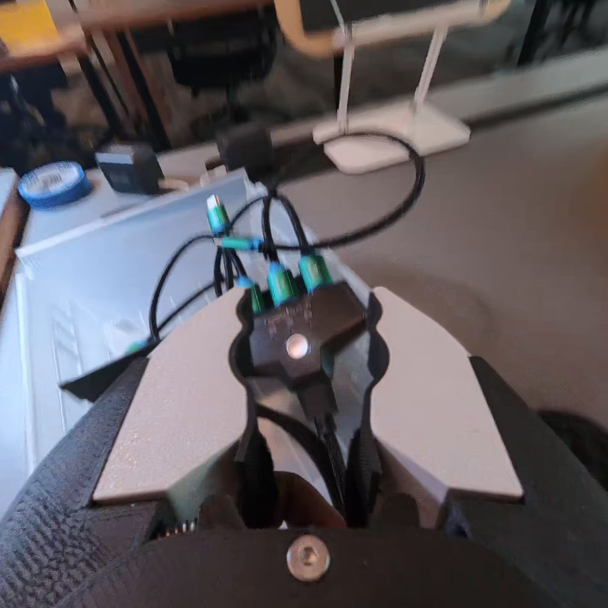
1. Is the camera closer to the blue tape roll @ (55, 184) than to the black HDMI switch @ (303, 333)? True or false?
False.
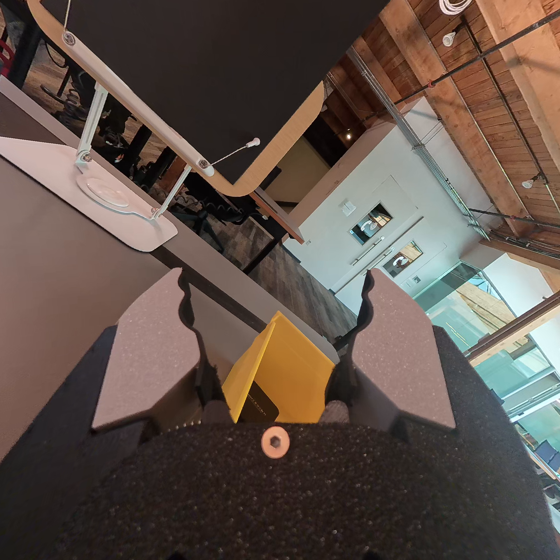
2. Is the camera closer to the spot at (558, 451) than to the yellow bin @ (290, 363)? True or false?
False.
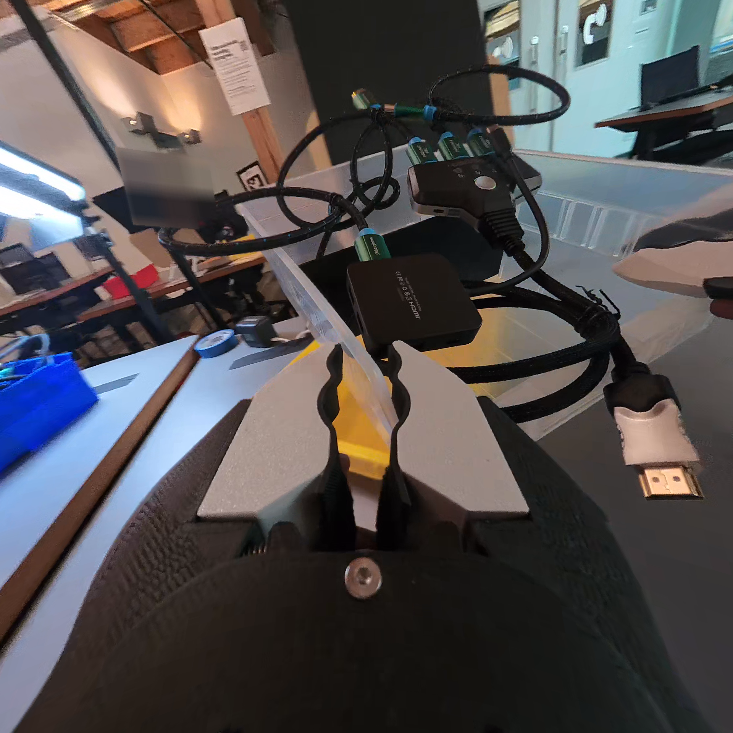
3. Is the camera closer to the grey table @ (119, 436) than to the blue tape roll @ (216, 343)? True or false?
True.
